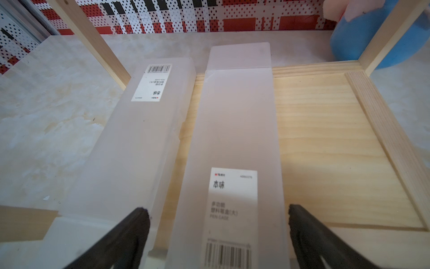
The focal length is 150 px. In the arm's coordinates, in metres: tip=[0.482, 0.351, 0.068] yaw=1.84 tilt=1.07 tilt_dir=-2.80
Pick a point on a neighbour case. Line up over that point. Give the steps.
Neighbour case: pixel (144, 130)
Where the gripper would land: (217, 219)
Error right in the picture ≈ -0.072 m
Error up in the picture ≈ 0.072 m
Picture right, in the arm's axes = (cos(yaw), sin(yaw)) = (cos(1.84), sin(1.84)) = (-0.266, 0.964)
Picture up, in the arm's axes = (-sin(yaw), cos(yaw)) = (-0.964, -0.266)
Move = error right × picture right + error up × picture up = -0.072 × (-0.266, 0.964) + 0.072 × (-0.964, -0.266) = (-0.050, -0.089) m
Target = tip + move = (0.482, 0.351) + (-0.050, -0.089) = (0.432, 0.262) m
Distance to move = √((-0.050)² + (-0.089)²) = 0.102 m
Already lined up (within 0.02 m)? 0.102 ≥ 0.02, so no
